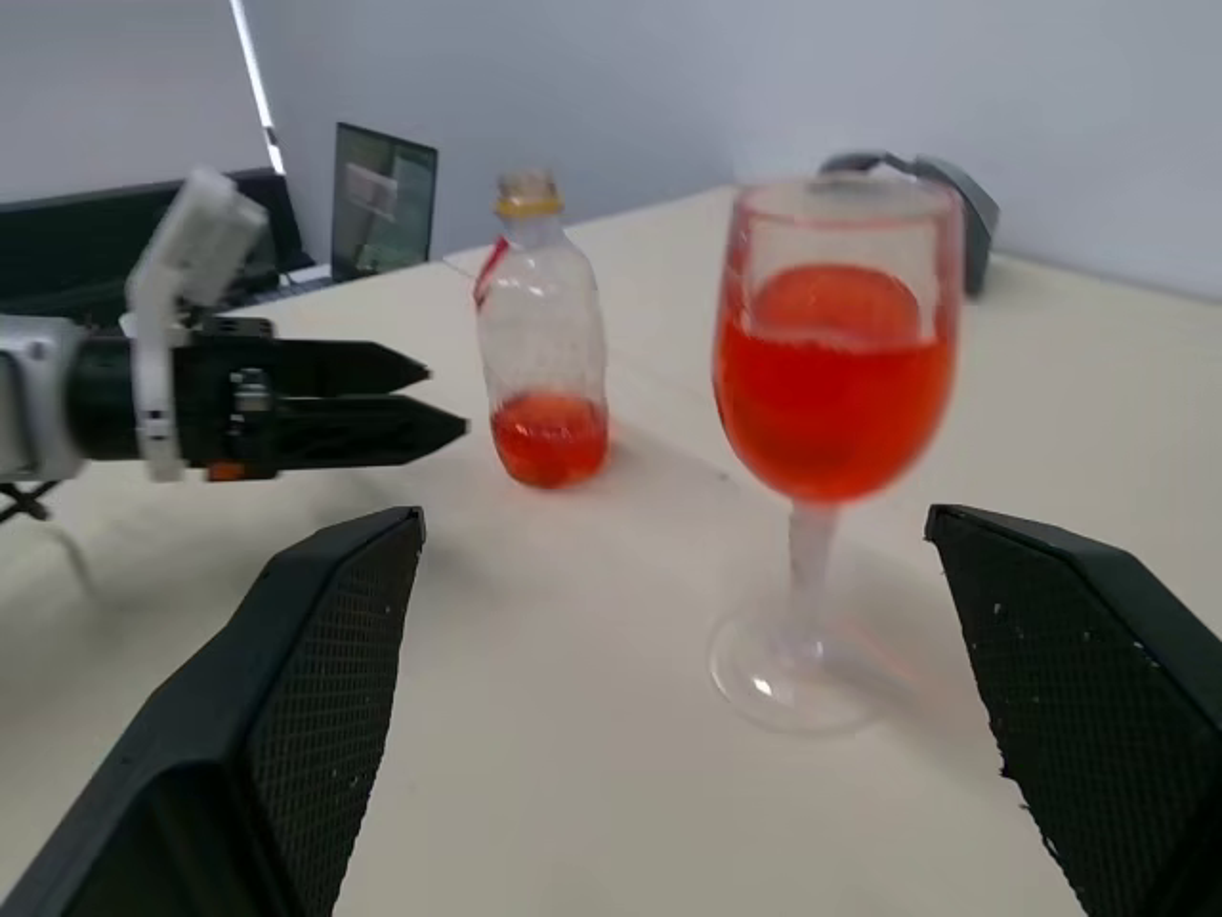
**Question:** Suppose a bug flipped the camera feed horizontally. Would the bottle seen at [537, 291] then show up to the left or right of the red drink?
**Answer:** right

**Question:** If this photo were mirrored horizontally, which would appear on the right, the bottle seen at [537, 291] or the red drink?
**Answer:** the bottle

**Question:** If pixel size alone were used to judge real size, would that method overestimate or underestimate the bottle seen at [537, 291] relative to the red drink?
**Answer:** underestimate

